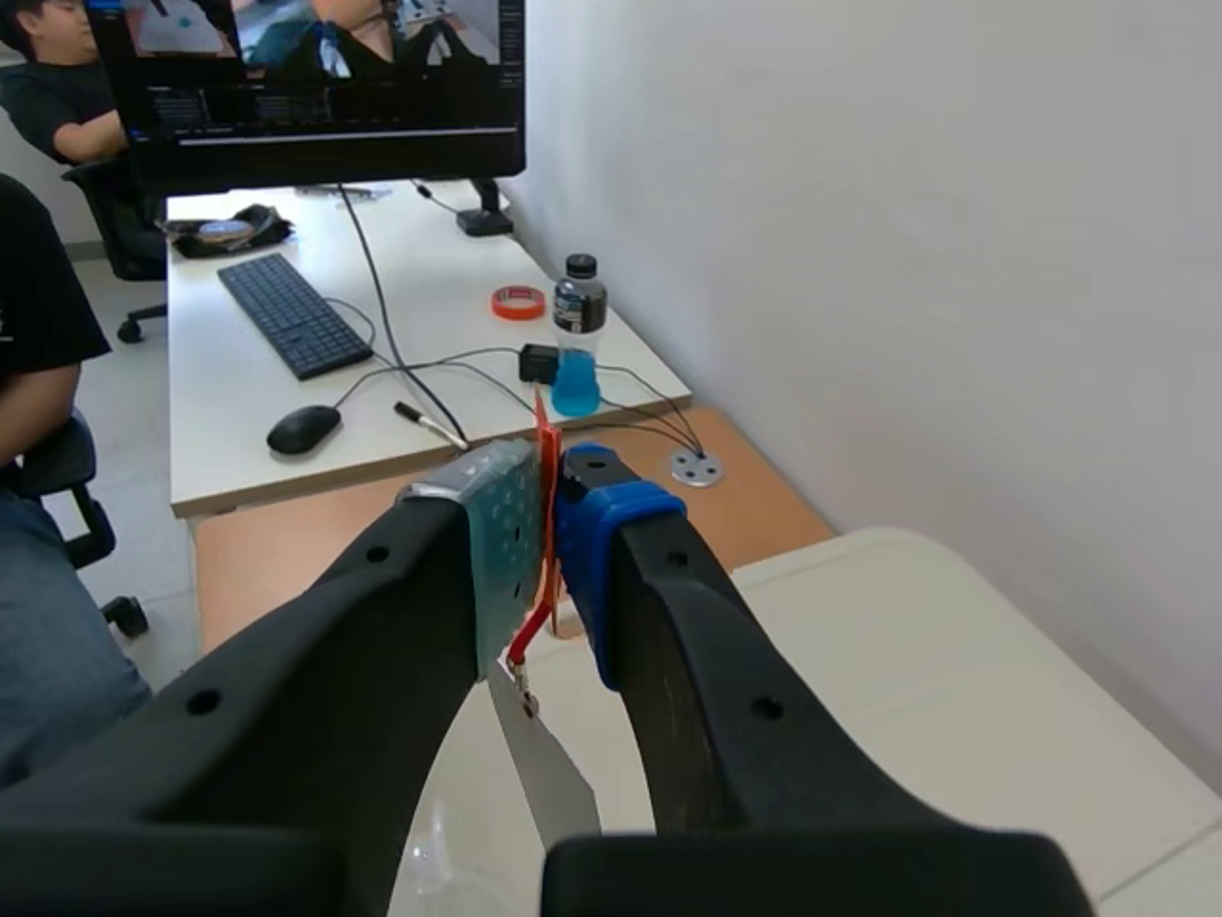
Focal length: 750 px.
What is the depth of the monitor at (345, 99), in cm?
108.9
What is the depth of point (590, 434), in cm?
102.7
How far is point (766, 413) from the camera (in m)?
0.997
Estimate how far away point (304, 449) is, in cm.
93.5
